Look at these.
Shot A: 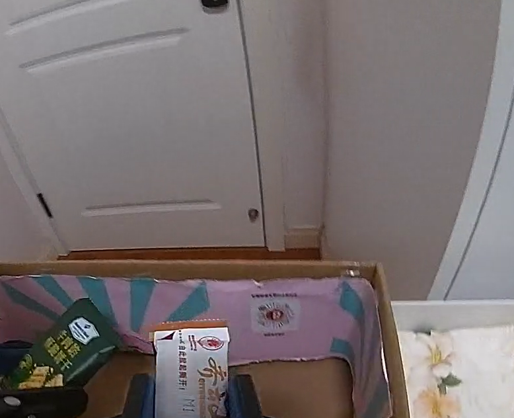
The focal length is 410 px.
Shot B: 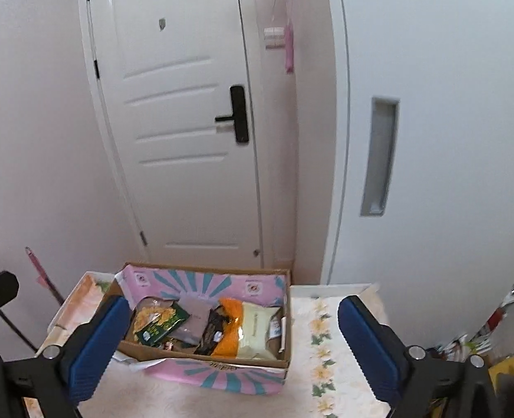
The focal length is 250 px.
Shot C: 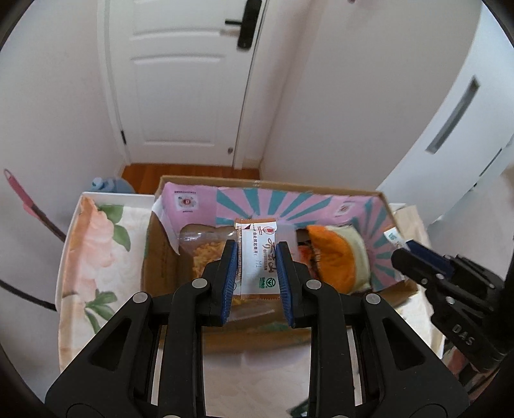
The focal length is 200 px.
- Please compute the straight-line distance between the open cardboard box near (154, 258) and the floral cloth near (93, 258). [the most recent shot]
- 16 centimeters
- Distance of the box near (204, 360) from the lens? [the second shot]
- 27 centimeters
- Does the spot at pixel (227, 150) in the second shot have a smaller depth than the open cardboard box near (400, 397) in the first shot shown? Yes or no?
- no
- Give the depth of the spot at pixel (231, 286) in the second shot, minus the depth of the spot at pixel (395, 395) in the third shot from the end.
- 27 centimeters
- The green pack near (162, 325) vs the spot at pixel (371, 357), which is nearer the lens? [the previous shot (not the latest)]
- the spot at pixel (371, 357)
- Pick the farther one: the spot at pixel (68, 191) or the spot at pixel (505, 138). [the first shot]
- the spot at pixel (68, 191)
